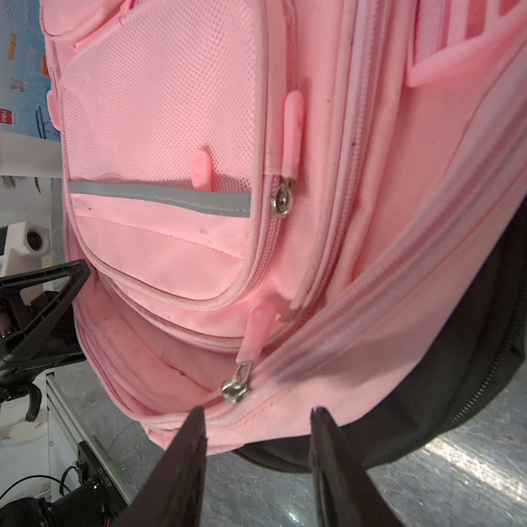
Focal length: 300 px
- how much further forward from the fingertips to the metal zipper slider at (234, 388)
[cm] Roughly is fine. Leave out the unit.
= 2
